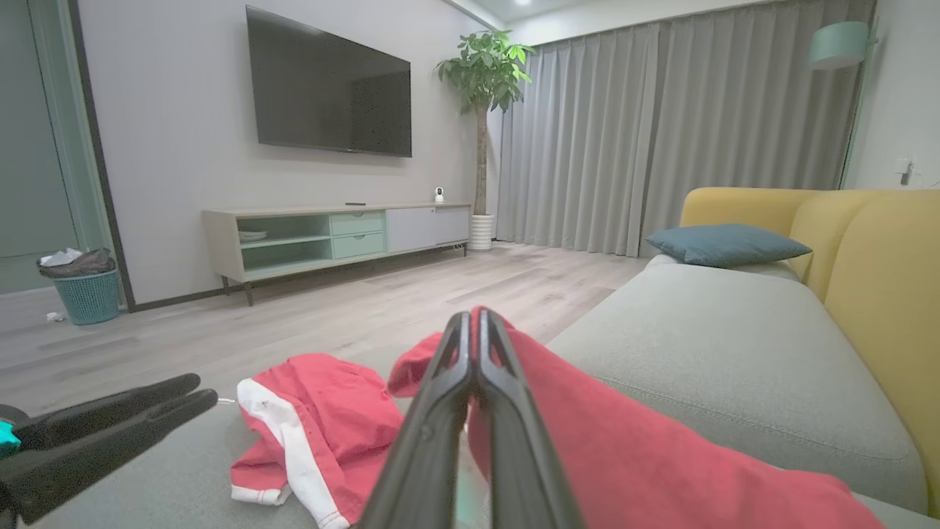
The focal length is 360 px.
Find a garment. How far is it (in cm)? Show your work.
Location: (321, 412)
Edges: (287, 497), (335, 358)
Size in pixels = √((335 - 287)² + (497 - 358)²) = 147 px
Real size ≈ 16.3 cm
Distance from the camera = focal length × real size / size in pixels = 360 × 16.3 / 147 = 39.9 cm
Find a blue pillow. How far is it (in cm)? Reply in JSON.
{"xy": [725, 245], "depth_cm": 144.7}
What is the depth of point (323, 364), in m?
0.444
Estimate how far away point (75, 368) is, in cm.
129.8
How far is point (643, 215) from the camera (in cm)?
347.8
